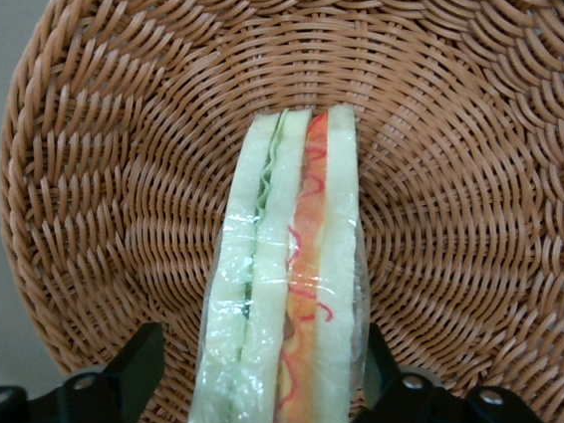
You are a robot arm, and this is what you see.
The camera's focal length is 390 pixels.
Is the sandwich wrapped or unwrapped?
Wrapped in clear plastic
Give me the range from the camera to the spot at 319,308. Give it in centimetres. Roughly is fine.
Looks like 13cm.
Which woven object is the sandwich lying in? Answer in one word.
Basket
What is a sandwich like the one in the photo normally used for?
It is eaten as a snack or a light meal.
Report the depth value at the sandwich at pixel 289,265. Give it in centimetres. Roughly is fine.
It's about 13cm away.
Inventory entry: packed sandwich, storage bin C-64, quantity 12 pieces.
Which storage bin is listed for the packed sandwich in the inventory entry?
The packed sandwich is listed in storage bin C-64.
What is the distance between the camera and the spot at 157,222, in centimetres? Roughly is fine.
Around 22cm.
